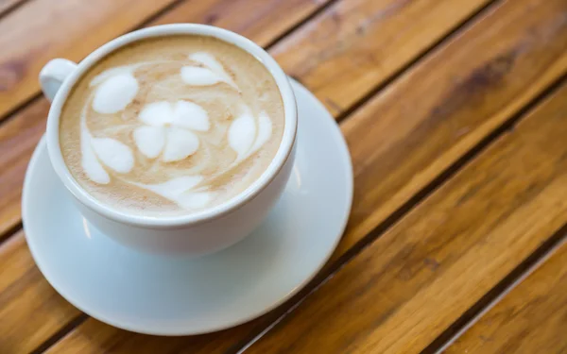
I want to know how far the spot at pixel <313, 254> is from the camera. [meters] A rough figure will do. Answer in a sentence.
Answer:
By my estimate, the spot at pixel <313, 254> is 0.42 m from the camera.
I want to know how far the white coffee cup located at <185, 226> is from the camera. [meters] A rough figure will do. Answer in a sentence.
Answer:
By my estimate, the white coffee cup located at <185, 226> is 0.37 m from the camera.
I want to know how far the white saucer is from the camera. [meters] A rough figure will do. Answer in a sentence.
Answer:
By my estimate, the white saucer is 0.41 m from the camera.
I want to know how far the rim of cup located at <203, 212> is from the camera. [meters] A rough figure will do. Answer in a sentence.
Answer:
By my estimate, the rim of cup located at <203, 212> is 0.37 m from the camera.
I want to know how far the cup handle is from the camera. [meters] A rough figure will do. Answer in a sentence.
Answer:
By my estimate, the cup handle is 0.42 m from the camera.
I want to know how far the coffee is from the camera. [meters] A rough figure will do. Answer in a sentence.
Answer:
By my estimate, the coffee is 0.40 m from the camera.
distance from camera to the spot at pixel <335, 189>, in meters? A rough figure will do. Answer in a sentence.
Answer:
Looking through the camera, the spot at pixel <335, 189> is about 0.44 m away.
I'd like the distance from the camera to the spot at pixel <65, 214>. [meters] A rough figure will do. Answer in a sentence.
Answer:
In camera coordinates, the spot at pixel <65, 214> has a depth of 0.43 m.
